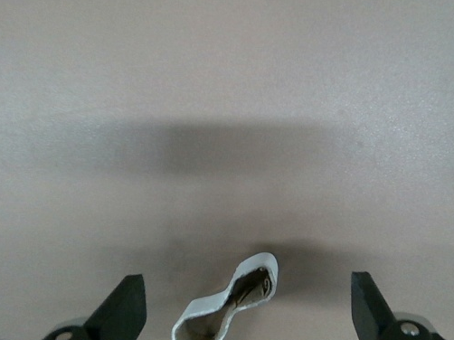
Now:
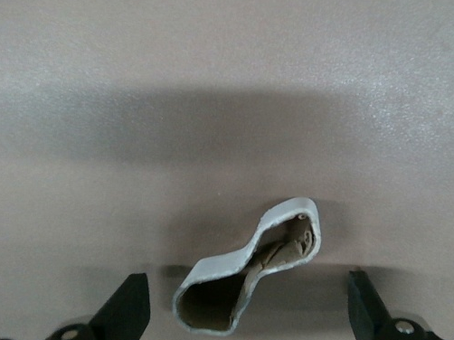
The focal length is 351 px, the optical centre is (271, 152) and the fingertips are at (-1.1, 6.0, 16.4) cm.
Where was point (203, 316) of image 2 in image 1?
out of view
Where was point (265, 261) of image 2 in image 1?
[238, 300]
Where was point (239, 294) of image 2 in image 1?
[220, 325]
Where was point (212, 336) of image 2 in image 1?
out of view
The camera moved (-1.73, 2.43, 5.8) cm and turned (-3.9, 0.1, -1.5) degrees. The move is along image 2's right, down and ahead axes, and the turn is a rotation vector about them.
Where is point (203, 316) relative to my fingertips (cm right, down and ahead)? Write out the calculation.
Same point in image 1: out of view, so can't triangulate
Depth by eye ≈ 14.4 cm
Right of the camera = (x − centre x) × depth / focal length = (203 − 271) × 14.4 / 351 = -2.8 cm
Down from the camera = (y − centre y) × depth / focal length = (316 − 152) × 14.4 / 351 = 6.7 cm
From the fingertips = (right, down, depth) − fingertips = (-2.8, 6.7, 14.4) − (-1.1, 6.0, 16.4) = (-1.7, 0.7, -2.0) cm
Is that point where the fingertips would close? yes
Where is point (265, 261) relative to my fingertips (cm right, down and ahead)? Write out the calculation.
Same point in image 1: (238, 300)
Lens distortion: small
Corrected for the turn = (238, 300) rotated by (3.9, -0.1, 1.5) degrees = (235, 272)
Shift in x = 235 − 265 = -30 px
Pixels from centre = 235 − 271 = -36 px
Depth = (focal length × move right − pixels from centre × move ahead) / shift = (351 × (-1.73) − (-36) × 5.8) / (-30) = (-607.23 − (-208.8)) / (-30) = -398.43 / (-30) = 13.3 cm
Right of the camera = (x − centre x) × depth / focal length = (265 − 271) × 13.3 / 351 = -0.2 cm
Down from the camera = (y − centre y) × depth / focal length = (261 − 152) × 13.3 / 351 = 4.1 cm
From the fingertips = (right, down, depth) − fingertips = (-0.2, 4.1, 13.3) − (-1.1, 6.0, 16.4) = (0.9, -1.9, -3.1) cm
Is that point where the fingertips would close? no
